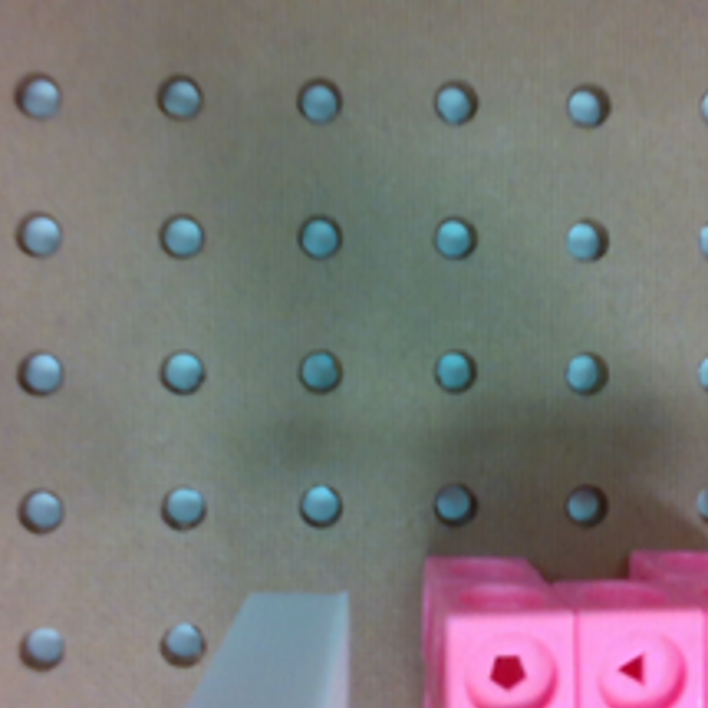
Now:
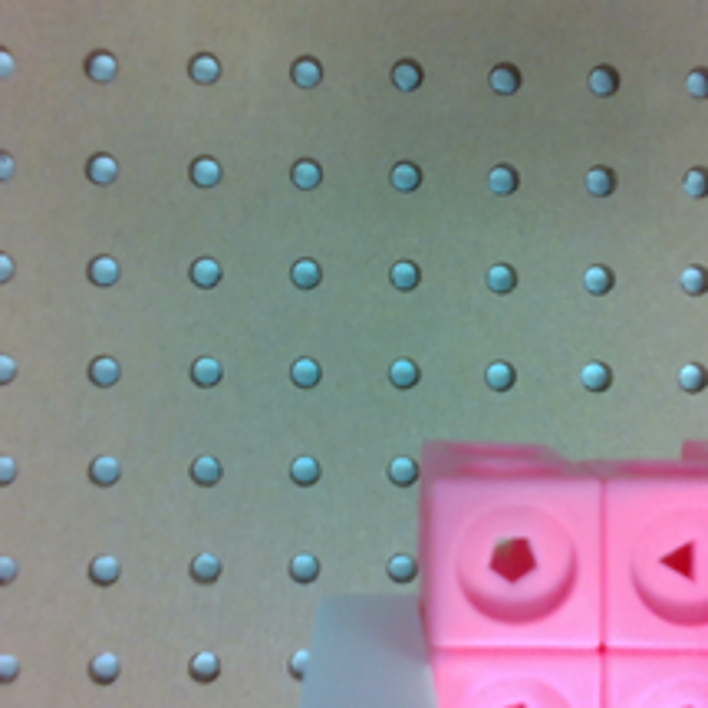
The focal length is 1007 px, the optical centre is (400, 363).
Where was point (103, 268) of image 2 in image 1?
[44, 369]
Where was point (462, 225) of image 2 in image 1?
[532, 304]
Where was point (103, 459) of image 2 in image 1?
[44, 631]
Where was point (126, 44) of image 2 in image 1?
[74, 65]
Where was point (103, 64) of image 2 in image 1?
[43, 92]
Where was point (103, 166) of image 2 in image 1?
[43, 231]
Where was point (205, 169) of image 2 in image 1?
[182, 233]
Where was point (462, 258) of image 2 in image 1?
[533, 349]
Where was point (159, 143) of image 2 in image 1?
[119, 199]
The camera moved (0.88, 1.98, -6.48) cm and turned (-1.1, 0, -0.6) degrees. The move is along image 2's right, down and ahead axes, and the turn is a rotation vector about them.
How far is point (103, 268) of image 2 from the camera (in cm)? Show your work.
Match in image 1: (44, 369)
Lens distortion: small
Corrected for the turn = (44, 369) rotated by (1.1, 0, 0.6) degrees = (44, 346)
Disparity in y = 346 - 268 = 78 px
Pixels from centre = 346 - 363 = -17 px
Depth = (focal length * move down - pixels from centre * move ahead) / disparity = (1007 * 1.98 - (-17) * (-6.48)) / 78 = (1993.86 - 110.16) / 78 = 1883.7 / 78 = 24.2 cm
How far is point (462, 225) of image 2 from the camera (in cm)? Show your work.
Match in image 1: (532, 304)
Lens distortion: small
Corrected for the turn = (532, 304) rotated by (1.1, 0, 0.6) degrees = (533, 286)
Disparity in x = 533 - 462 = 71 px
Pixels from centre = 533 - 400 = 133 px
Depth = (focal length * move right - pixels from centre * move ahead) / disparity = (1007 * 0.88 - 133 * (-6.48)) / 71 = (886.16 - (-861.84)) / 71 = 1748 / 71 = 24.6 cm
